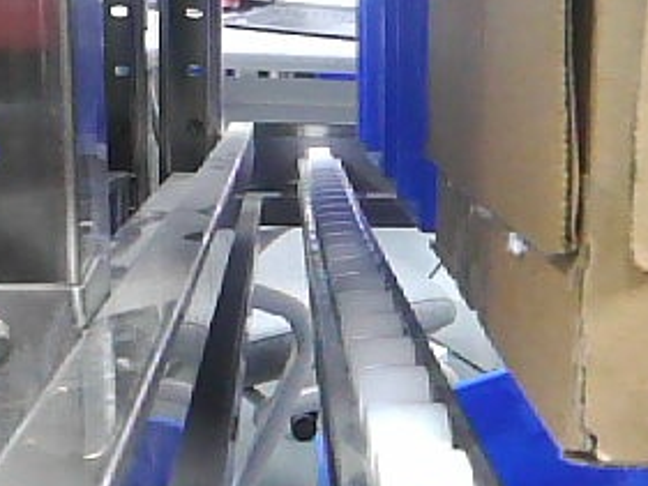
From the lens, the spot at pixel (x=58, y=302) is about 11.0 in away.
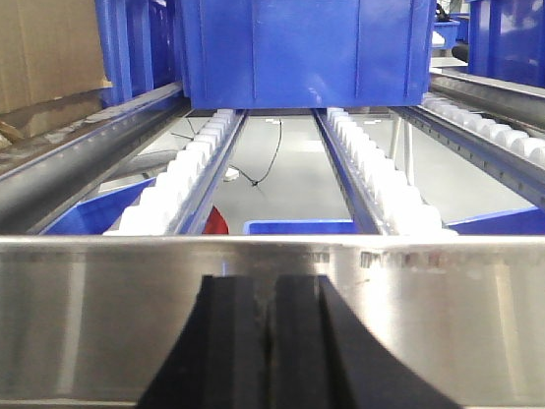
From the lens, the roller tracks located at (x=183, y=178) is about 14.7 in away.
